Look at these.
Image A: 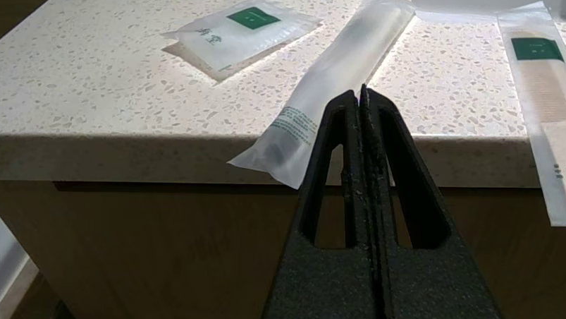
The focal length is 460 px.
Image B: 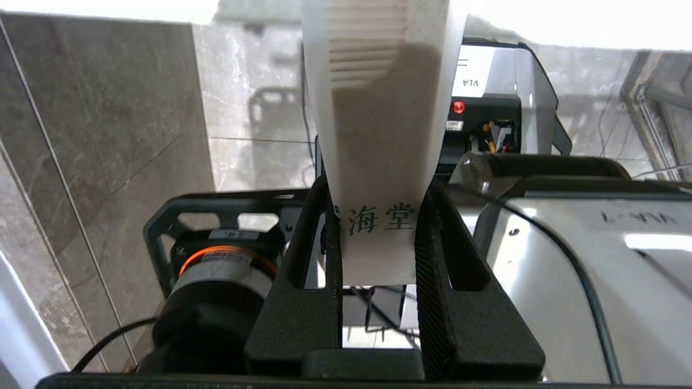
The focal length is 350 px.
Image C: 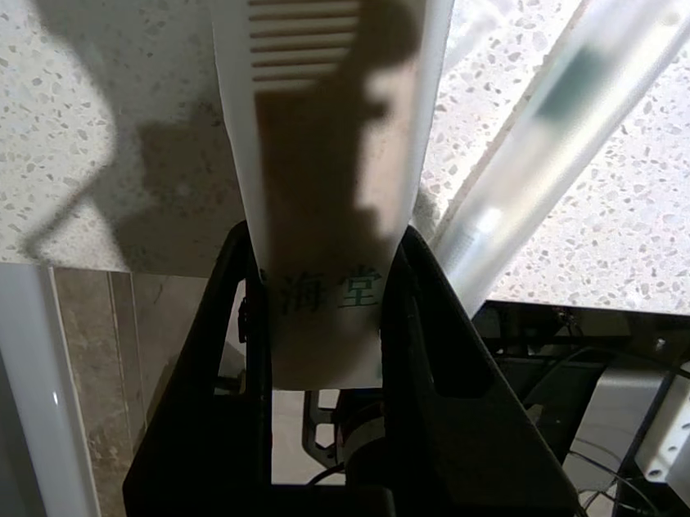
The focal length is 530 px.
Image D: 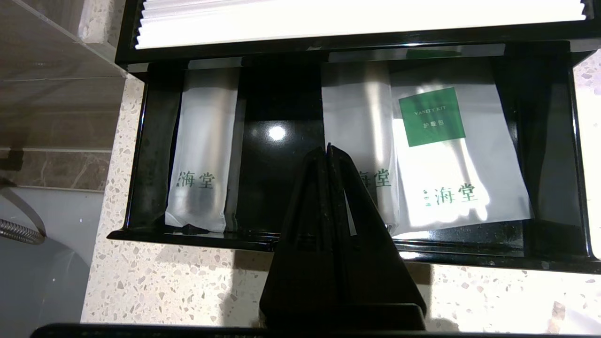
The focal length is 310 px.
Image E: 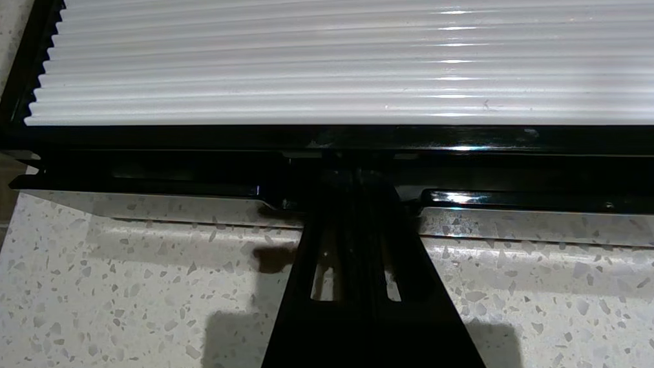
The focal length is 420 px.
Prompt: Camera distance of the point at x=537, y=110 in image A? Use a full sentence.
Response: The z-distance from the camera to the point at x=537, y=110 in image A is 24.0 cm.

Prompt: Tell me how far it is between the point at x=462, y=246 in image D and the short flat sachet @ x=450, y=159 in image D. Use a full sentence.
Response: Taking depth into account, the point at x=462, y=246 in image D and the short flat sachet @ x=450, y=159 in image D are 4.5 cm apart.

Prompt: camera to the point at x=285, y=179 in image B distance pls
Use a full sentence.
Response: The point at x=285, y=179 in image B is at a depth of 113.1 cm.

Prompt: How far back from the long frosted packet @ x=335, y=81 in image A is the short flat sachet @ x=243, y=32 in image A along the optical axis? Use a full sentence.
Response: Taking the long frosted packet @ x=335, y=81 in image A as the reference, the short flat sachet @ x=243, y=32 in image A is farther away by 5.1 cm.

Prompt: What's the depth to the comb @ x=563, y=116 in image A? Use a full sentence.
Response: From where the picture was taken, the comb @ x=563, y=116 in image A is about 23.3 cm away.

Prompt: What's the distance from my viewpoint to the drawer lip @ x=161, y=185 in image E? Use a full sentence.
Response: Measured from the camera, the drawer lip @ x=161, y=185 in image E is 12.5 cm away.

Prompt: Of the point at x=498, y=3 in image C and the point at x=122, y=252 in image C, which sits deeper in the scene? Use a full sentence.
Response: Of the two, the point at x=498, y=3 in image C and the point at x=122, y=252 in image C, the farther is the point at x=122, y=252 in image C.

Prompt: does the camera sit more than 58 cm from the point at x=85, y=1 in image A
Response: no

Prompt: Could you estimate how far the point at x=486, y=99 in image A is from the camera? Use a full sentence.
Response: Relative to the camera, the point at x=486, y=99 in image A sits at a depth of 25.4 cm.

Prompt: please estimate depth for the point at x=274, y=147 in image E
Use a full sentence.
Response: The point at x=274, y=147 in image E lies at roughly 10.7 cm from the camera.

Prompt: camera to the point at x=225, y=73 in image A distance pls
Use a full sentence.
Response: The z-distance from the camera to the point at x=225, y=73 in image A is 29.7 cm.

